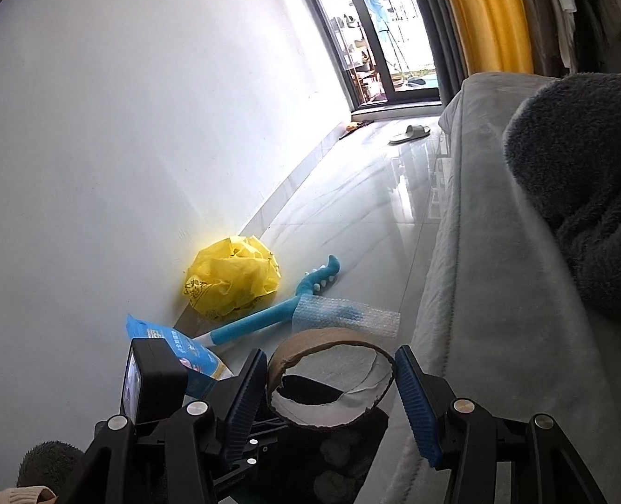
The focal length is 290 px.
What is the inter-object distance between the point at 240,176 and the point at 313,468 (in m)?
1.110

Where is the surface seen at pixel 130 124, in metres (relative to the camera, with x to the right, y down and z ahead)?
(-0.608, -0.438, 0.751)

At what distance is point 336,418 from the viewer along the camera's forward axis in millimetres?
116

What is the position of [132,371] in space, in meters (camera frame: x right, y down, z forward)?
(-0.124, 0.078, 0.155)

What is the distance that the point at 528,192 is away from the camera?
0.745 ft

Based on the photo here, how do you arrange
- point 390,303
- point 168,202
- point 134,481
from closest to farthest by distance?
point 134,481 < point 390,303 < point 168,202

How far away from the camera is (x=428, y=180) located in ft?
3.740

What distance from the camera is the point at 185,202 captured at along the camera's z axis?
976 millimetres

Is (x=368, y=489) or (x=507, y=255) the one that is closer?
(x=368, y=489)

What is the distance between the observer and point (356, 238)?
1033mm

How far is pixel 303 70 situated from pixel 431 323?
5.878ft

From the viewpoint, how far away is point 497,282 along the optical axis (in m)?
0.210

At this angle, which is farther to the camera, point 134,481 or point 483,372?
point 483,372

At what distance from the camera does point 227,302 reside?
0.915m

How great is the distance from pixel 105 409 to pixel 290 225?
41.65 inches

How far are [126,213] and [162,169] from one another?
20.4 centimetres

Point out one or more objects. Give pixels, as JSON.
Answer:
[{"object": "cardboard tape roll", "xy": [331, 383]}]

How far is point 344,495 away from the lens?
1.360 ft
